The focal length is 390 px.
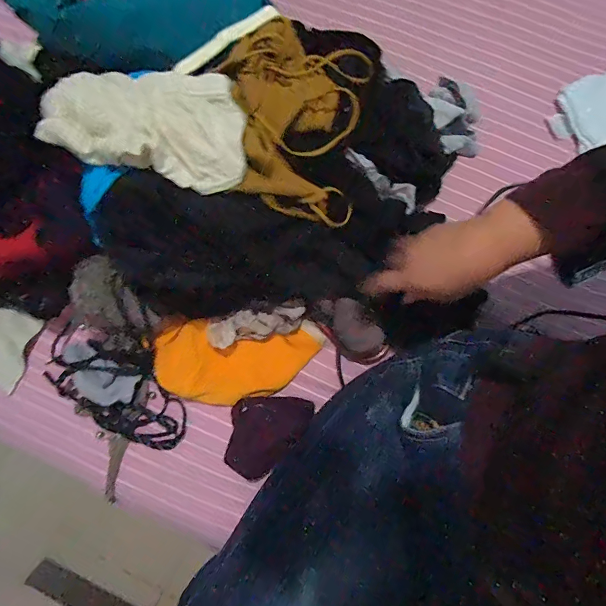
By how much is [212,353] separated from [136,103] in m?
0.290

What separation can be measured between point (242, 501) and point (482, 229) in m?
0.430

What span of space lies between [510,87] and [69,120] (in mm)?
603

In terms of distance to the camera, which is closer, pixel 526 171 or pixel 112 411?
pixel 112 411

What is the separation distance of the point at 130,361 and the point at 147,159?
0.260m

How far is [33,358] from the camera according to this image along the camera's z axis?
0.526 m

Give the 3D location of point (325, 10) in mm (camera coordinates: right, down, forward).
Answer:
(37, -473, 635)

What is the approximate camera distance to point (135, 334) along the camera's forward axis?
0.475m

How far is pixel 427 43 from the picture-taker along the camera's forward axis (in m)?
0.613

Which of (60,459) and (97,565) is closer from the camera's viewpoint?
(60,459)

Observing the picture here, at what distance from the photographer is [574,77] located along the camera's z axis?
592 millimetres

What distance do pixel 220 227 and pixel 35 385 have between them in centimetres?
33.2

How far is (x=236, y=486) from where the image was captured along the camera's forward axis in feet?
1.670

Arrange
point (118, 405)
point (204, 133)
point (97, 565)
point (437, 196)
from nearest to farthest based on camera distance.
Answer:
1. point (204, 133)
2. point (118, 405)
3. point (437, 196)
4. point (97, 565)

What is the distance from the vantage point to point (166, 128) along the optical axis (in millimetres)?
368

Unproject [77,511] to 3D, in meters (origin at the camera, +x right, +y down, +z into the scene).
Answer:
(-0.583, 0.538, 1.015)

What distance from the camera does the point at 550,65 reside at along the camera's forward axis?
23.61 inches

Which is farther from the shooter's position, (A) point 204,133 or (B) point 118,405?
(B) point 118,405

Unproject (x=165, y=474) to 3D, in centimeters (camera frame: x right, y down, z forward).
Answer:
(-17.9, 22.3, 51.2)

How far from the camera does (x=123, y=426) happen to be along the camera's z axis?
0.502 m

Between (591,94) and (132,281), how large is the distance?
69.1 cm

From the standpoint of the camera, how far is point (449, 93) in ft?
1.792

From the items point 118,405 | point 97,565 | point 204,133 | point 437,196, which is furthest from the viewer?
point 97,565
